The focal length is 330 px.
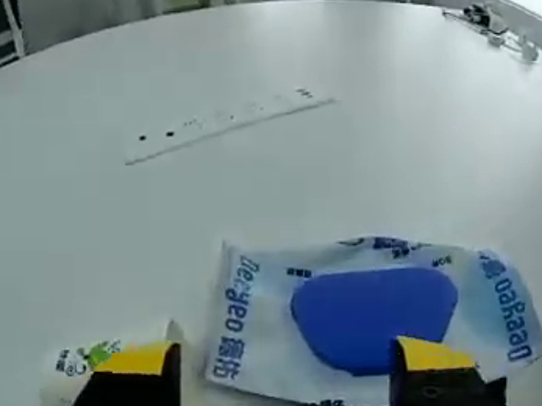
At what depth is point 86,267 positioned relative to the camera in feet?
0.774

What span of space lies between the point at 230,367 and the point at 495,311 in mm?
170

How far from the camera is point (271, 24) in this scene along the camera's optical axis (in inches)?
27.09

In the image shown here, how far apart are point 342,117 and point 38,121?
437mm

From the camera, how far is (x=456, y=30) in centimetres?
90.7

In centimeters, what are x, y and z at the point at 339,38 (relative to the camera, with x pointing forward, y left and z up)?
(64.4, -14.7, 35.9)

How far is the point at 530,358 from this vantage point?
132 millimetres

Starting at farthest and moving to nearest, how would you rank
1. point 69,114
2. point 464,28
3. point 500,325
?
point 464,28
point 69,114
point 500,325

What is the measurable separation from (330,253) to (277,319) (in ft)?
0.213

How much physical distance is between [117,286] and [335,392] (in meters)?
0.172

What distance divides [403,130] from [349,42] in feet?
1.102

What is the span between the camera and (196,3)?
3648 mm

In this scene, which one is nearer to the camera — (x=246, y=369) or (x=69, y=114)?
(x=246, y=369)

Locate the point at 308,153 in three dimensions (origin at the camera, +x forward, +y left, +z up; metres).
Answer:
(0.347, -0.040, 0.052)

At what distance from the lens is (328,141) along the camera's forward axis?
365 mm

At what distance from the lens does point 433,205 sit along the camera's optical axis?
30.3cm

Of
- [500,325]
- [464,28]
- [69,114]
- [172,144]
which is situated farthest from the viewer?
[464,28]

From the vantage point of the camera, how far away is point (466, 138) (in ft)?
1.307

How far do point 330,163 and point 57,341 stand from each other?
30.1cm

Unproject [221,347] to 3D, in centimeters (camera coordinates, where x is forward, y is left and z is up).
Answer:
(18.9, 3.1, -8.9)

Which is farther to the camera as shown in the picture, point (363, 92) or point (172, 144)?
point (363, 92)

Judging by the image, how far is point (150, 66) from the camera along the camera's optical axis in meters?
0.503

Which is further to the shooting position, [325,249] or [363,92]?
[363,92]
